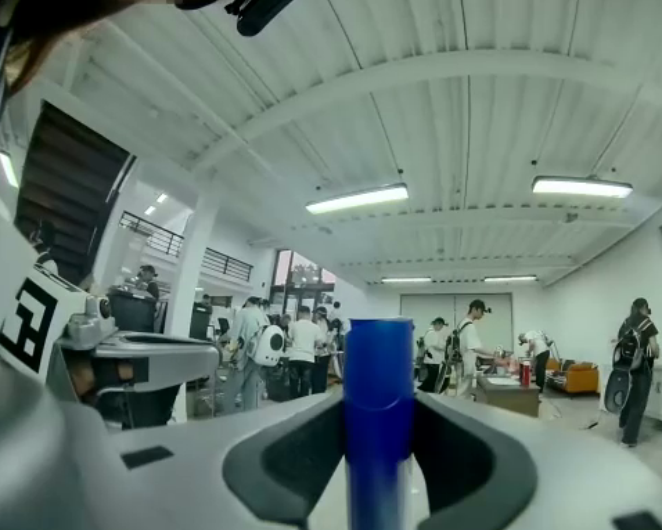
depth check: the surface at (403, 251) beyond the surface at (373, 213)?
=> yes
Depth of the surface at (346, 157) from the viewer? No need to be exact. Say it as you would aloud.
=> two hundred sixteen centimetres
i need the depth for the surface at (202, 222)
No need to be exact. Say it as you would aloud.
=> two hundred fifty-three centimetres
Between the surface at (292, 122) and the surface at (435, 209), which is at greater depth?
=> the surface at (435, 209)
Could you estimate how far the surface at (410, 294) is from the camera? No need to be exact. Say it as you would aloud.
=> four hundred ninety-nine centimetres
